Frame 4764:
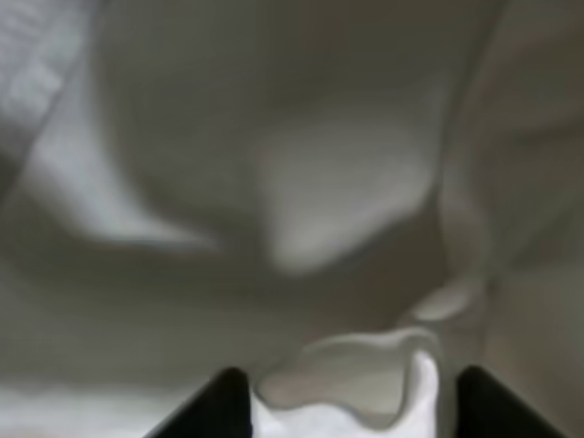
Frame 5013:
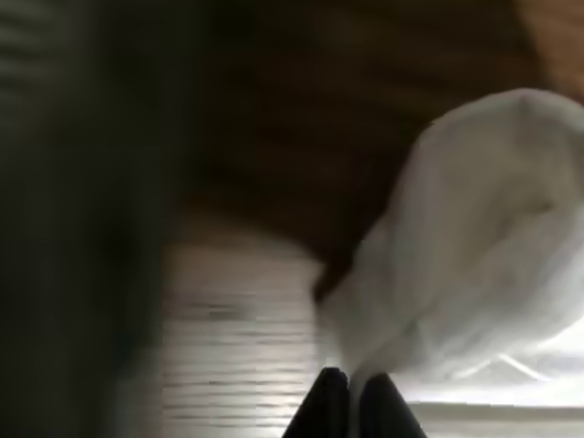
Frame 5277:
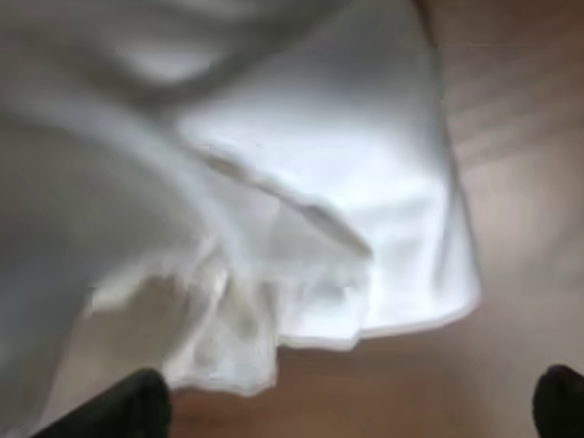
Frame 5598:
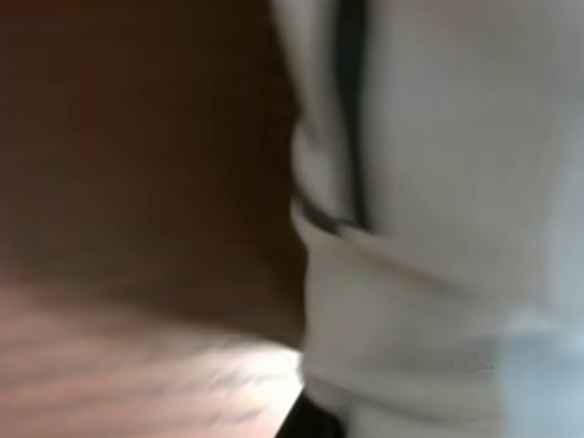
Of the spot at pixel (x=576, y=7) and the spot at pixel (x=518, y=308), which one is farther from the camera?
spot at pixel (x=518, y=308)
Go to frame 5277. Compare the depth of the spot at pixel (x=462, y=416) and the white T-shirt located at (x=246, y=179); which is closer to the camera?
white T-shirt located at (x=246, y=179)
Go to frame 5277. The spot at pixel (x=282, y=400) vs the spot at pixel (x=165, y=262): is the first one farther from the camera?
yes
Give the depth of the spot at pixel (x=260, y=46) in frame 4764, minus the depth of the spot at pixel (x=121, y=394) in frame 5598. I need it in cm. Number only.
-2.7
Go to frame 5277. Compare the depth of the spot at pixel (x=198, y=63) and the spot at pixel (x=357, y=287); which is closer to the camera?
spot at pixel (x=198, y=63)
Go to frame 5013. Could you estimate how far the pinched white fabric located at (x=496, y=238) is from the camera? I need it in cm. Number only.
11.8
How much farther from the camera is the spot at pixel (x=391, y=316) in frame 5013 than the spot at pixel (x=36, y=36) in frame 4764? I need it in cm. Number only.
5.3
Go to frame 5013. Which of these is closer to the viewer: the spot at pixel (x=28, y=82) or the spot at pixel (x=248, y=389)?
spot at pixel (x=28, y=82)
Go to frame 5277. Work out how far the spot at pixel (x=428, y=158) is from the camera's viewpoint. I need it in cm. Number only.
14.9
